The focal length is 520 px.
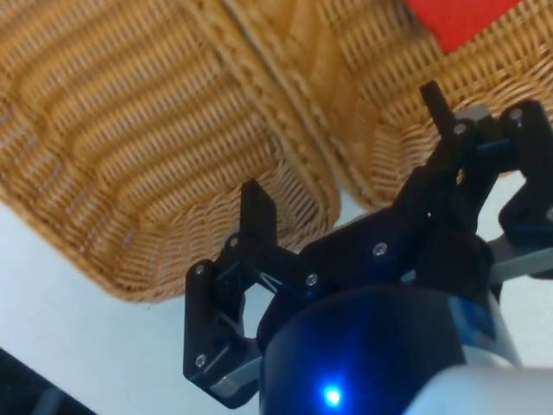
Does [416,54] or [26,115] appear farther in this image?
[26,115]

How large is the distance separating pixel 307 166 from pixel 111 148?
15.3 centimetres

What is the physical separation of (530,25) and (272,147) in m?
0.176

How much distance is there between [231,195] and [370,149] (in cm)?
11.6

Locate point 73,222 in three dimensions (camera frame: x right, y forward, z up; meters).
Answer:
(-0.147, 0.380, -0.004)

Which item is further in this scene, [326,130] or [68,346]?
[68,346]

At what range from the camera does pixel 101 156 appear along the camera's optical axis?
15.18 inches

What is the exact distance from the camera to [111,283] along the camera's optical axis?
0.390 metres

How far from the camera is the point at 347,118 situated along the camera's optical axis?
12.71 inches

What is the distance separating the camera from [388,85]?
1.102 feet

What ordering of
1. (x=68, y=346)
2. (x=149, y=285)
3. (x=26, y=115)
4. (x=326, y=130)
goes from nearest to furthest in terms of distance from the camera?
1. (x=326, y=130)
2. (x=26, y=115)
3. (x=149, y=285)
4. (x=68, y=346)

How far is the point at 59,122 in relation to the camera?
37.0cm

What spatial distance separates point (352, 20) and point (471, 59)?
0.077 metres

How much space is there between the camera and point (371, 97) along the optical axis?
13.47 inches

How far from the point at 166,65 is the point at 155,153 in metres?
0.068

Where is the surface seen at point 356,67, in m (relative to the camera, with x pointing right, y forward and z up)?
(0.049, 0.331, 0.094)

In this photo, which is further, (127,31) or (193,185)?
(193,185)

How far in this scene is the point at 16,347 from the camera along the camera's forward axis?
54.7 centimetres

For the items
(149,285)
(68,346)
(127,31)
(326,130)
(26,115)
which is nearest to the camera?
(326,130)

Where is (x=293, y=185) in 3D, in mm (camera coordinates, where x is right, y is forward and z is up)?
(11, 364, 22)

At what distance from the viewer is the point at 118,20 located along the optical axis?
322 mm

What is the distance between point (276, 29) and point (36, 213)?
0.682 ft

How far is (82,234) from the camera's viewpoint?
1.258 feet
